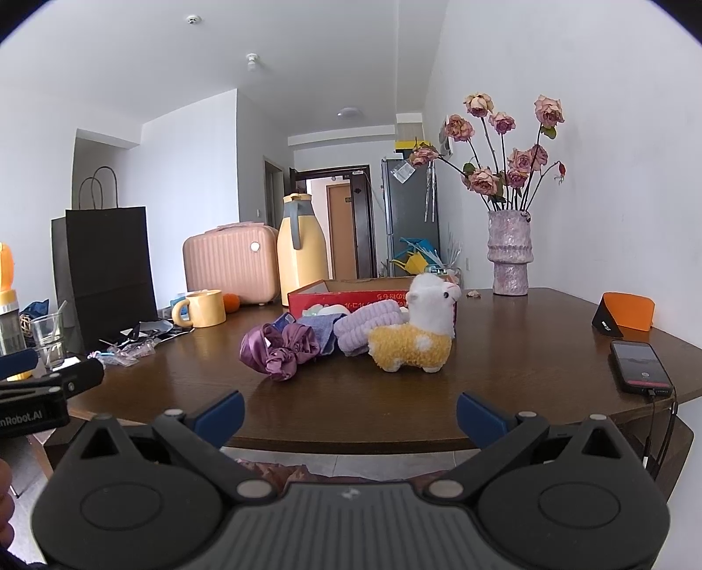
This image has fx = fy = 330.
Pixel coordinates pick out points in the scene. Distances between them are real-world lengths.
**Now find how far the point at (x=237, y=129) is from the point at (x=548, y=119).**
3.183 m

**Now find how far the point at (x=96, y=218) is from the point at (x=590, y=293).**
1.256 m

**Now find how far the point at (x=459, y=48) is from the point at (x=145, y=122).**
3.540 m

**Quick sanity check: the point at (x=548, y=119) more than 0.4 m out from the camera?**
yes

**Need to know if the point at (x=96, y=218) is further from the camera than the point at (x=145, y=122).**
no

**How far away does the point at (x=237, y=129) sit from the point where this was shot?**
2.858 m

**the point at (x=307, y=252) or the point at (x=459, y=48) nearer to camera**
the point at (x=307, y=252)

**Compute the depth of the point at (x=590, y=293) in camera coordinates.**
0.713 m

